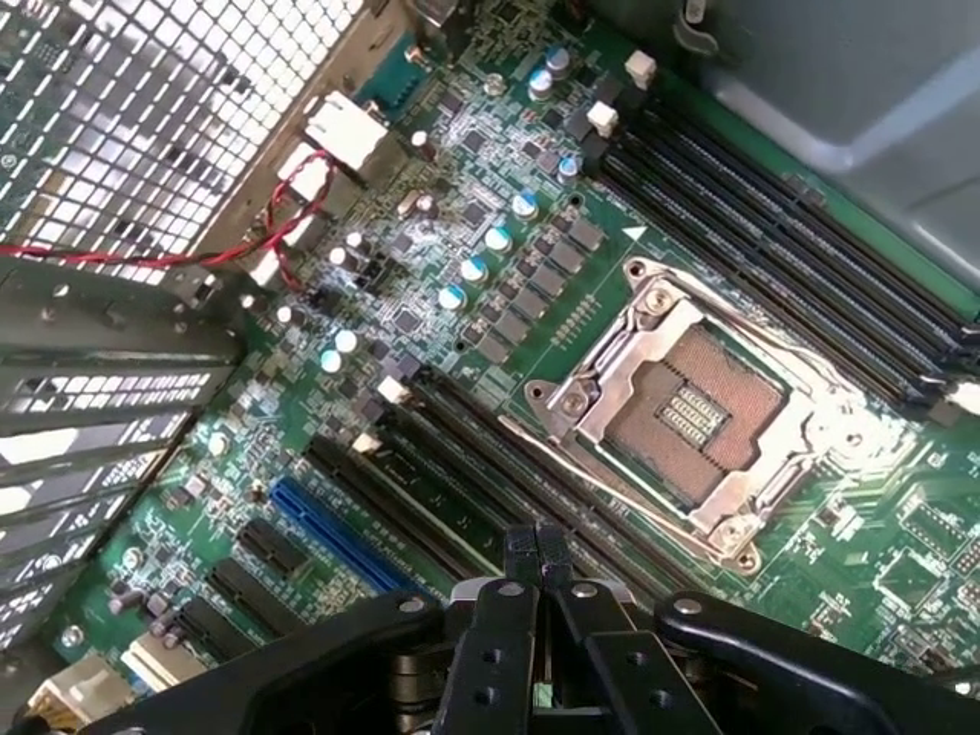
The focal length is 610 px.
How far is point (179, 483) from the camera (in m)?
0.23
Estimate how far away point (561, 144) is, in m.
0.22
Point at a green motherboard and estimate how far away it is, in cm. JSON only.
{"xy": [868, 552], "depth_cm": 20.3}
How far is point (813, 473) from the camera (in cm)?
20.5
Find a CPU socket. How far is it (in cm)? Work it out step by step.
Position in the image: (689, 409)
Edge pixels: (599, 340), (796, 486)
Size in the image = √((796 − 599)² + (486 − 340)²) = 245 px
True size ≈ 8.2 cm
Distance from the camera = focal length × true size / size in the image = 610 × 8.2 / 245 = 20.4 cm
